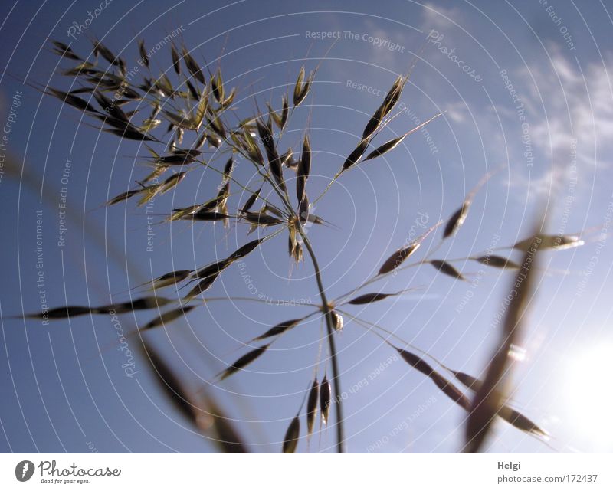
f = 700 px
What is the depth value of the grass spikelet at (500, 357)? about 4.8 cm
